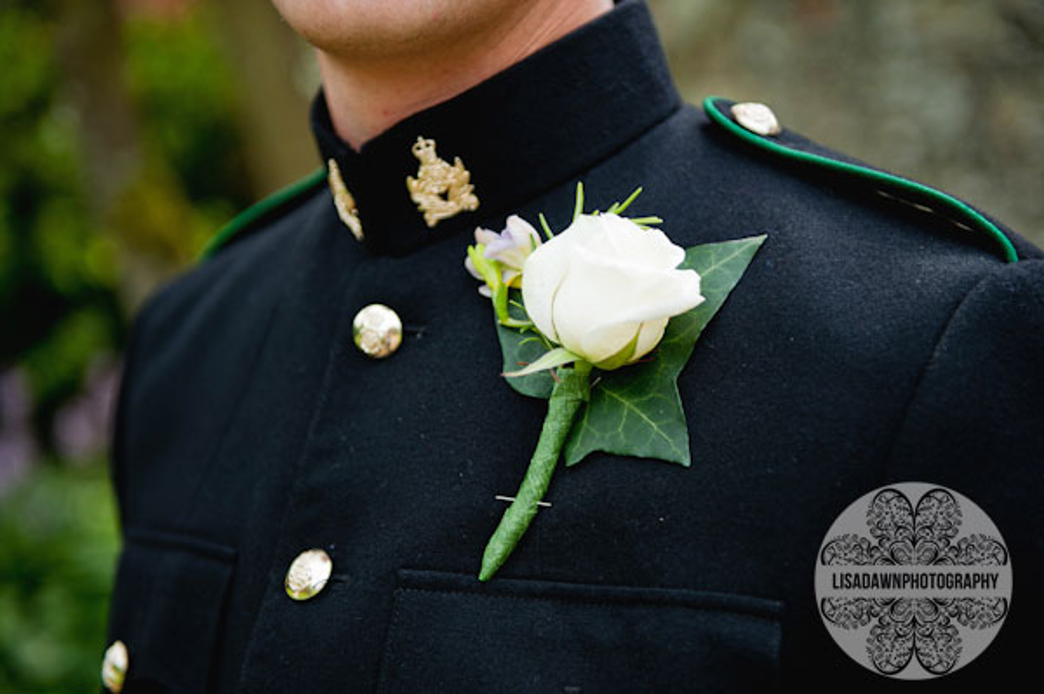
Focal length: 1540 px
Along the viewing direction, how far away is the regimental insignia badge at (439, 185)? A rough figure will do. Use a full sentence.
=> The scene depth at the regimental insignia badge at (439, 185) is 664 millimetres.
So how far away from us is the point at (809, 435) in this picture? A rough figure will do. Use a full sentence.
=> Along the camera's viewing axis, the point at (809, 435) is 579 millimetres out.
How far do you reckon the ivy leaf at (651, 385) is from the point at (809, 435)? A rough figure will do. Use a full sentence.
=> The actual distance between the ivy leaf at (651, 385) and the point at (809, 435) is close to 62 millimetres.
